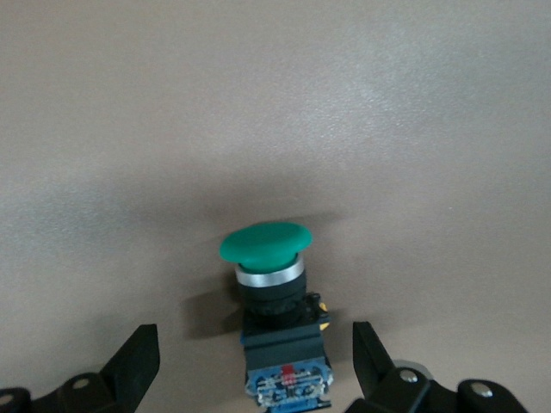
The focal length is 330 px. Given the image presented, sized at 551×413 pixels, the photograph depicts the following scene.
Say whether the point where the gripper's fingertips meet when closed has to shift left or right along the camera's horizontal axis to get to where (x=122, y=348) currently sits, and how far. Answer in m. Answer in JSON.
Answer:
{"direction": "left", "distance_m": 0.048}

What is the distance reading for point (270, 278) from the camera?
0.435 feet

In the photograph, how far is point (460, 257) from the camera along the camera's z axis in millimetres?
158

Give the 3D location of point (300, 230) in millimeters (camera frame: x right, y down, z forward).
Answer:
(9, 9, 140)

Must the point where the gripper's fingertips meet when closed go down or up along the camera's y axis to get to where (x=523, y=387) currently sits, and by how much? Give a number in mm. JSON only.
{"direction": "down", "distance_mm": 32}

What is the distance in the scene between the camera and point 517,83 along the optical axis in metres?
0.146

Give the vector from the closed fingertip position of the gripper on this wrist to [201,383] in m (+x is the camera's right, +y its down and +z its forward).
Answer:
(-0.027, 0.028, 0.002)

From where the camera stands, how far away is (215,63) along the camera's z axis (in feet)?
0.471

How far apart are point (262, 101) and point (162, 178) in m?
0.057

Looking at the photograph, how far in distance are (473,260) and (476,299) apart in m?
0.020

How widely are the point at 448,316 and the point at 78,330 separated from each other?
18.1cm

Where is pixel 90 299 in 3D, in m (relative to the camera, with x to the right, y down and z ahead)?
(-0.089, 0.044, 0.158)

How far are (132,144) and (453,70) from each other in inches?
5.75

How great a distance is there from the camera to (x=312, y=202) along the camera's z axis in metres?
0.153

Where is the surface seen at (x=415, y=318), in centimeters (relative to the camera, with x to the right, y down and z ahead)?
(6.7, 5.4, 16.2)

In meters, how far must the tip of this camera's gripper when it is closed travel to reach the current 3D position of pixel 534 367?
0.141

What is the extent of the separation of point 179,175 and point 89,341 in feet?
0.307

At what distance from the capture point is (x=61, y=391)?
0.329ft

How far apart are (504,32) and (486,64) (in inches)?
0.59

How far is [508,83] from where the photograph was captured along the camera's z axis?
146 mm

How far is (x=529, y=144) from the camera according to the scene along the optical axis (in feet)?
0.494

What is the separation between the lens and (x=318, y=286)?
16.0 cm
